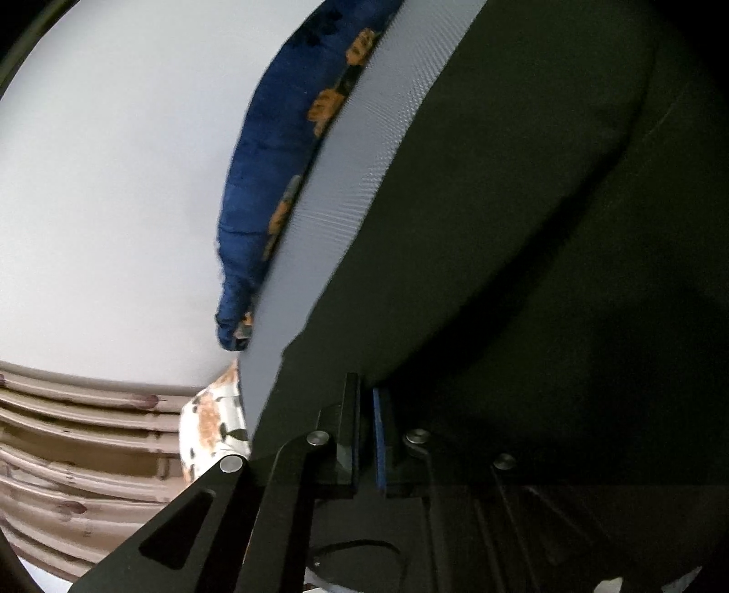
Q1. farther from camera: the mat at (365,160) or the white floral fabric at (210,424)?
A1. the white floral fabric

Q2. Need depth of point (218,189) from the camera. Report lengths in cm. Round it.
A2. 42 cm

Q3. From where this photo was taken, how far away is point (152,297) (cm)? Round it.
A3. 56 cm

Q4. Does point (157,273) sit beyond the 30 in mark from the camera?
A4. nope

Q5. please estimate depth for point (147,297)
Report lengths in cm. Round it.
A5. 55 cm

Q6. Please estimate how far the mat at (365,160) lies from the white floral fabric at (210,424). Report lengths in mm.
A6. 800 mm

